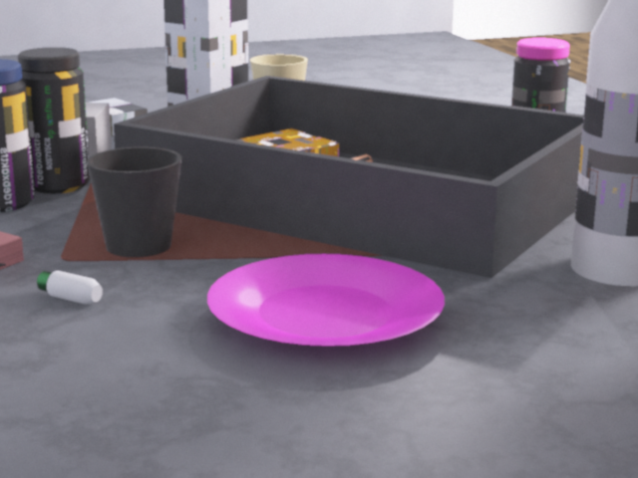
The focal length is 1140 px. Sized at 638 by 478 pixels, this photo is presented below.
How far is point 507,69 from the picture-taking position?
5.531 feet

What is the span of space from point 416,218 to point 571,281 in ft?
0.428

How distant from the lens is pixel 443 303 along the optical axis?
810 millimetres

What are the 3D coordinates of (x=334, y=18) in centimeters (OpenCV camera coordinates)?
(2.6, -37.5, 193.7)

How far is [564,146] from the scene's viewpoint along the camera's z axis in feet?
3.258

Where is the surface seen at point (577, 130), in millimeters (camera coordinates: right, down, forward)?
(232, -97, 1032)

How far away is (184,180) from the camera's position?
102.7 cm

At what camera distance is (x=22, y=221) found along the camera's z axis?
3.350ft

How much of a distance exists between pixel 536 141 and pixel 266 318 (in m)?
0.418

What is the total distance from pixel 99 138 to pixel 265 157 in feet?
0.931

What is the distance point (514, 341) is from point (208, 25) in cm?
55.7

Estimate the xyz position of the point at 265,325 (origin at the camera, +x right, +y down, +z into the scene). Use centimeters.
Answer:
(-3.7, 6.0, 79.4)

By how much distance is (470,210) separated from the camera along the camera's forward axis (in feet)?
2.912

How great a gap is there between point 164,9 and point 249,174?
31.6 cm

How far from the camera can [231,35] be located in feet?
4.016

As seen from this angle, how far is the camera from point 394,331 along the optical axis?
2.527 feet

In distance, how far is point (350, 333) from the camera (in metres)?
0.788

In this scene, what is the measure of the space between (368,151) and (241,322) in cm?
46.8
